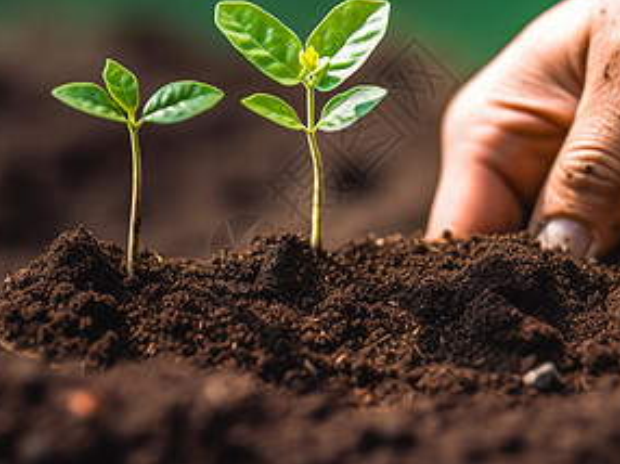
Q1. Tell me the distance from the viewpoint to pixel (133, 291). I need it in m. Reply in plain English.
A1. Its depth is about 0.346m.

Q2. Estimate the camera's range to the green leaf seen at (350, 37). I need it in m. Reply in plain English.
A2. Roughly 0.354m from the viewpoint.

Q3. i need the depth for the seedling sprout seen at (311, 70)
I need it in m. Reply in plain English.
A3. Close to 0.353m.

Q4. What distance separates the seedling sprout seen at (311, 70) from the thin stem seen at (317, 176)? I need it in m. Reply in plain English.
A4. Just about 0.035m.

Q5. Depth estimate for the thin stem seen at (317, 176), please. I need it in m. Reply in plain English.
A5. About 0.357m.

